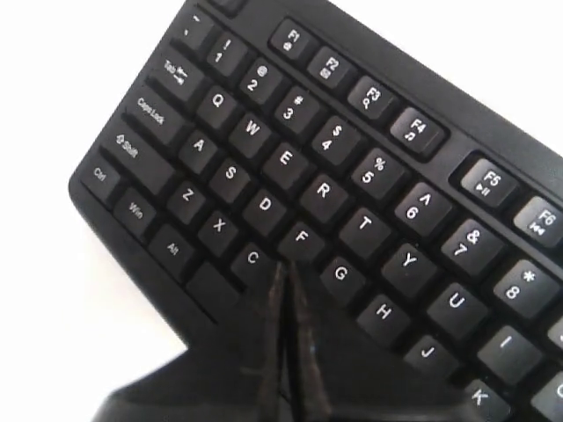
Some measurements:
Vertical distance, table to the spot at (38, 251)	0 millimetres
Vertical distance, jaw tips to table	59 millimetres
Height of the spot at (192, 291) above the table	16 millimetres
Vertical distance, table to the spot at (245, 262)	19 millimetres
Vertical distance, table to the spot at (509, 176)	23 millimetres
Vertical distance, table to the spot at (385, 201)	20 millimetres
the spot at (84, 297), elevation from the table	0 millimetres
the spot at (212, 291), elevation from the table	17 millimetres
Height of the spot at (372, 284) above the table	20 millimetres
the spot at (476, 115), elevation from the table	18 millimetres
